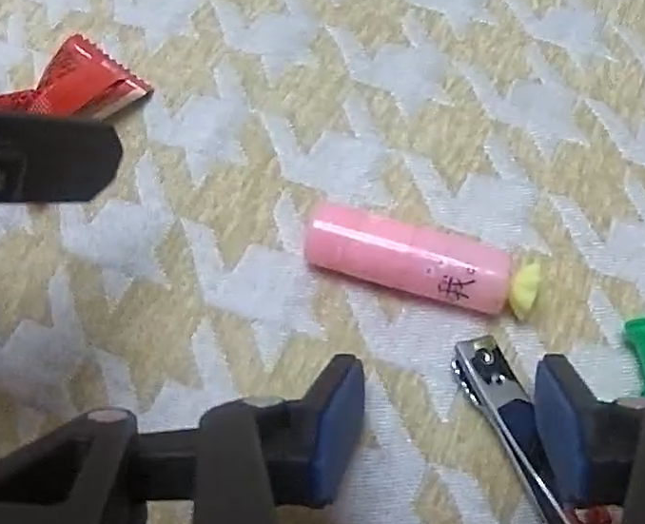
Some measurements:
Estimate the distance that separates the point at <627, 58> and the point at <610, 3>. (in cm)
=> Approximately 3.0 cm.
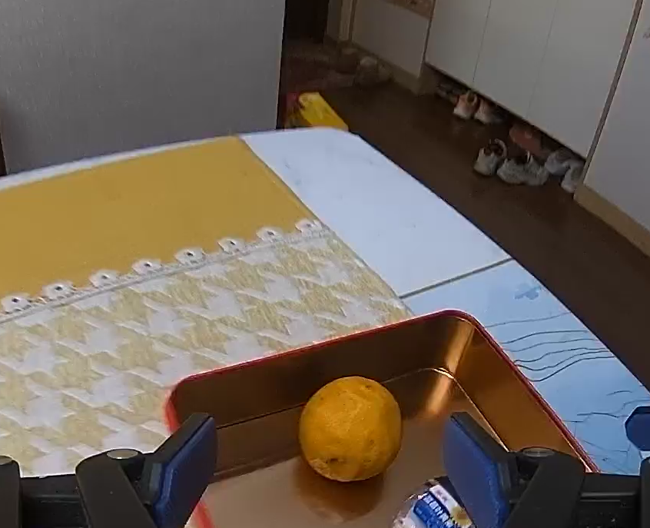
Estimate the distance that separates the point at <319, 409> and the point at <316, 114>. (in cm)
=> Approximately 148.0 cm.
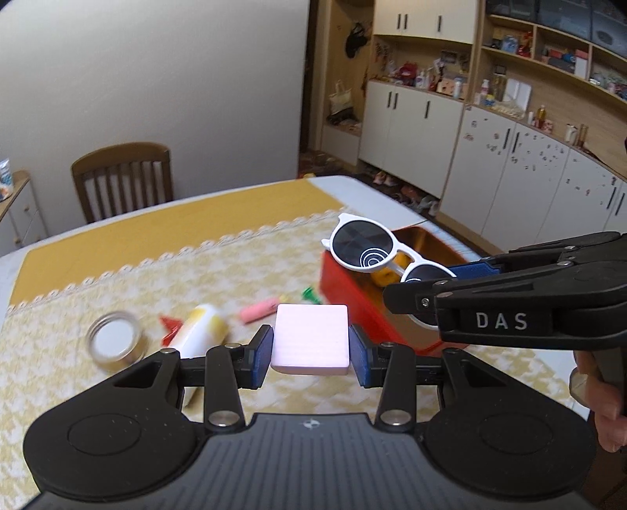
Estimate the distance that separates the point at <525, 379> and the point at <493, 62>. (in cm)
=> Approximately 233.5 cm.
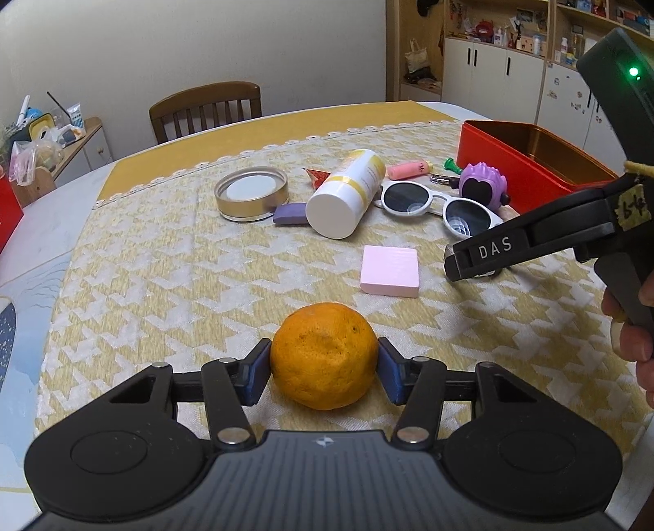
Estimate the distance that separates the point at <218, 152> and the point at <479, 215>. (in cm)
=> Approximately 38.3 cm.
